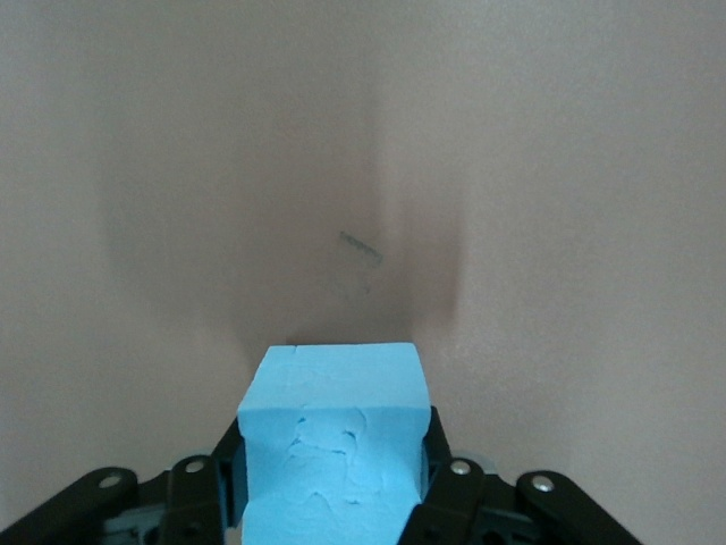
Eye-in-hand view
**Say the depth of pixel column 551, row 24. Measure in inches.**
6.2 inches

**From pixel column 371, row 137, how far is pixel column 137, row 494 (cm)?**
13.7 centimeters

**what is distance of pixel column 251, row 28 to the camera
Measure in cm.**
16.4 centimeters

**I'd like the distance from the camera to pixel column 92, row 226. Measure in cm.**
18.4 centimeters

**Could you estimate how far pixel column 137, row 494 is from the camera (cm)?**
10.9 centimeters

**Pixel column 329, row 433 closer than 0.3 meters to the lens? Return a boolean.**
true

